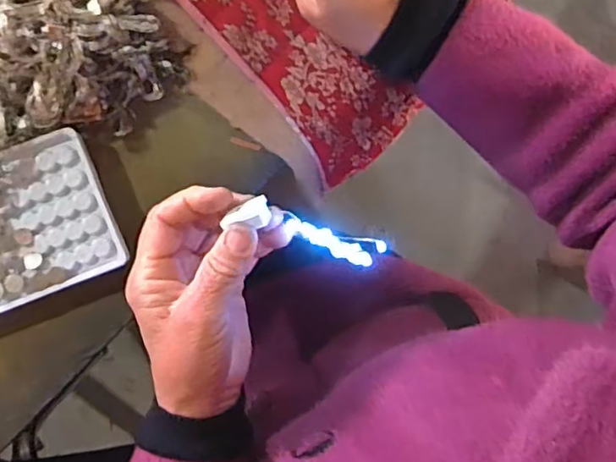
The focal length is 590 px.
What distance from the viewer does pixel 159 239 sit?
0.356 m

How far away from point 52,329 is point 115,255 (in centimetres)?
7.5

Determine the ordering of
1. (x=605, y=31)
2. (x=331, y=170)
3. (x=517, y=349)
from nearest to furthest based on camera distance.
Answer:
(x=517, y=349), (x=331, y=170), (x=605, y=31)

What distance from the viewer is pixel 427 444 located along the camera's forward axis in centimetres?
31.4

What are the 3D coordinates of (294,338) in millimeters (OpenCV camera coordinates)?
(-12, 98, 539)

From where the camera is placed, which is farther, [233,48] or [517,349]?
[233,48]

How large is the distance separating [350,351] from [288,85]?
0.226m

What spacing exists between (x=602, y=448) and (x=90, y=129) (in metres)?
0.351

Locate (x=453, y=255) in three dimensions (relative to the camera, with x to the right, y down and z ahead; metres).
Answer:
(0.323, 0.055, 1.304)

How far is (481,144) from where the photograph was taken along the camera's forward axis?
0.403 m

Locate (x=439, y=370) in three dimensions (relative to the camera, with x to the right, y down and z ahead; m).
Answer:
(0.079, 0.083, 0.352)

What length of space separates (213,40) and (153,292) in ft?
0.562

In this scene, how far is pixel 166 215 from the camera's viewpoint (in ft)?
1.167

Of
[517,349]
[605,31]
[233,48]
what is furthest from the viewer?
[605,31]

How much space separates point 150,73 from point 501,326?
278 millimetres

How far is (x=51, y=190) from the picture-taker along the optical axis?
379 millimetres

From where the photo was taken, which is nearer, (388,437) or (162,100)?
(388,437)

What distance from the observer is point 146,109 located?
409 millimetres

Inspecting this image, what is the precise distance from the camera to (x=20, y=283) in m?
0.372

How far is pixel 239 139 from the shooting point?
0.416 metres

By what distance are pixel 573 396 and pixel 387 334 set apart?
10.79 inches

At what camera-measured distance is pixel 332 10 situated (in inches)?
14.06

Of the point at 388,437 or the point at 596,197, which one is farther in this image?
the point at 596,197
